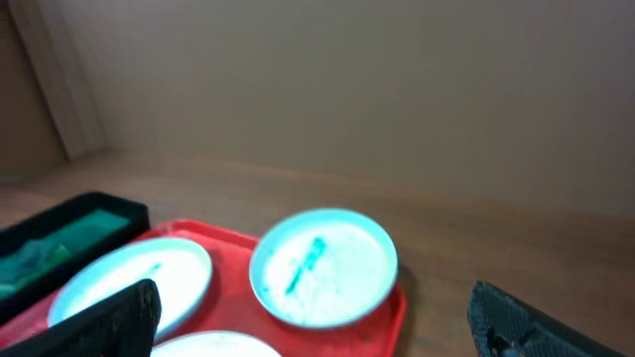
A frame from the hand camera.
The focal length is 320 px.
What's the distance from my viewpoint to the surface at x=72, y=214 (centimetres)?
58.3 cm
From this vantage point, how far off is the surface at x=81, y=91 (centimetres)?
89.8 cm
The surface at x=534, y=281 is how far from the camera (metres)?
0.392 m
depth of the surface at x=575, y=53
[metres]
0.435 m
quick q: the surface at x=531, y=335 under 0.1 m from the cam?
yes
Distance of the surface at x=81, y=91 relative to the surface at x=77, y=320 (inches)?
41.9 in
